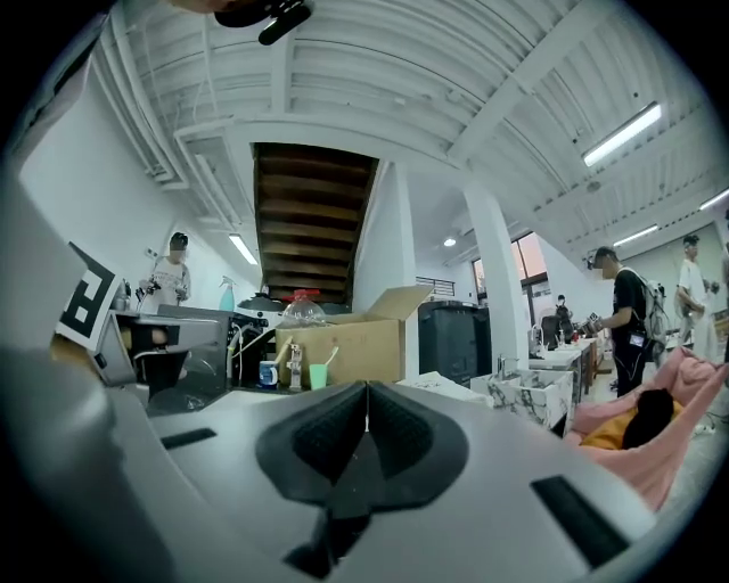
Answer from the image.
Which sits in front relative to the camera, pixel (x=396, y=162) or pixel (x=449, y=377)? Pixel (x=449, y=377)
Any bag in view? Yes
